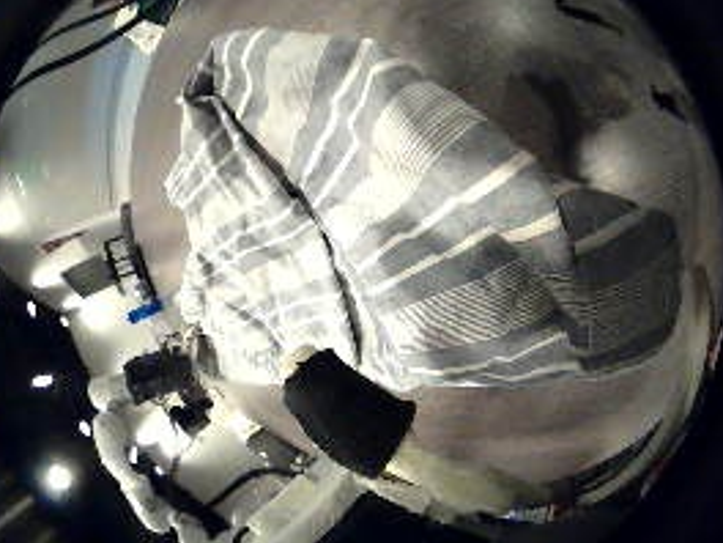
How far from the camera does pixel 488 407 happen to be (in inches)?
5.29

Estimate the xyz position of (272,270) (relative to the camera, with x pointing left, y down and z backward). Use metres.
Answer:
(0.057, 0.000, -0.126)

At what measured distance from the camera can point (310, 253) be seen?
0.119 metres

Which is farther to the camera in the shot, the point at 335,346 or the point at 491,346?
the point at 335,346

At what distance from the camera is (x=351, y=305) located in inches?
5.10

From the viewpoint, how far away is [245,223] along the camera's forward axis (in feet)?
0.398

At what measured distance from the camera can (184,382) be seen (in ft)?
0.974

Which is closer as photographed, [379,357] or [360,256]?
[360,256]

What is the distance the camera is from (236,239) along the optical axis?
0.122 meters

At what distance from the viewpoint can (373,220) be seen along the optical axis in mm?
87

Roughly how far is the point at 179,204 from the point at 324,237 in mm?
203

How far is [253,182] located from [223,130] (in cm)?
3.3

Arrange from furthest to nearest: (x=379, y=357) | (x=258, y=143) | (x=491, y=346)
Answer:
(x=379, y=357) > (x=258, y=143) > (x=491, y=346)

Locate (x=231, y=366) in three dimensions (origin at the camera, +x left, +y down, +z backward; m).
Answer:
(0.251, 0.191, -0.341)

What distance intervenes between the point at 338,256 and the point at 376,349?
0.202 ft

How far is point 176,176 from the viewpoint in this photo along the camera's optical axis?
0.564ft

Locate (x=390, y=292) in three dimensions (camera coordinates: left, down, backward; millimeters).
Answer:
(-12, 9, -88)

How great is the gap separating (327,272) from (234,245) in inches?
2.68

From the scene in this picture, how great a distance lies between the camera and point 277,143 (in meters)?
0.087

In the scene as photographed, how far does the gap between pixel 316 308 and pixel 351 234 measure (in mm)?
59

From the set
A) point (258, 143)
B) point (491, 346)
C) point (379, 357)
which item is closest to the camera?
point (491, 346)

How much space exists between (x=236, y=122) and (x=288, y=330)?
0.134 m

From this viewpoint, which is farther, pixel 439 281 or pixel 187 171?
pixel 187 171
